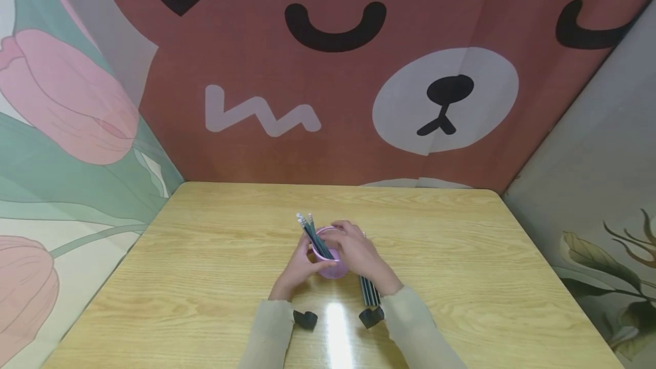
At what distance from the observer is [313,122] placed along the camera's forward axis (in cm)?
60.4

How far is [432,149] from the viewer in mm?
654

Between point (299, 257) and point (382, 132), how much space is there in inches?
15.56

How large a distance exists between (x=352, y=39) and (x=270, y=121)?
0.269m

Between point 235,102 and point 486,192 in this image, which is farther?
point 486,192

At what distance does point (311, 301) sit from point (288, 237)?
7.31 inches

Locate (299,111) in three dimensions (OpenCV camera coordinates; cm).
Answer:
(-6.4, -19.8, 58.8)

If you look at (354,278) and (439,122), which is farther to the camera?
(439,122)

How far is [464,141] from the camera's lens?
2.103 ft

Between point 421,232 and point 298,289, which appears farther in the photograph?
point 421,232

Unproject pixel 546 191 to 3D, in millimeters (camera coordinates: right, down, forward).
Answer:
(552, 19, 606)

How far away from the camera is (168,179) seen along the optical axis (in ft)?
2.379

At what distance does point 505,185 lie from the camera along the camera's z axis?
72.9cm

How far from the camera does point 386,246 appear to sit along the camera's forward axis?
1.986ft

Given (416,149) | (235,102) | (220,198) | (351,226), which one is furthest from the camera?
(220,198)

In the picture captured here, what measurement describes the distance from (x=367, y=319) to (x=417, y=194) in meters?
0.452

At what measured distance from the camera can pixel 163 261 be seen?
57.4 centimetres

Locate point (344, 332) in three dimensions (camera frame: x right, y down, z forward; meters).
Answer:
(0.034, 0.308, 0.454)

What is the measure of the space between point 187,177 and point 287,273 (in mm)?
513

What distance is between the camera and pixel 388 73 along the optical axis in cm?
52.5

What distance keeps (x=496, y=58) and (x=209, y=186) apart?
827mm

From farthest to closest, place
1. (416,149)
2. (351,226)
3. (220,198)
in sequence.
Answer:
(220,198) > (416,149) > (351,226)

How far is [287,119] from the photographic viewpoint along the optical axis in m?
0.600
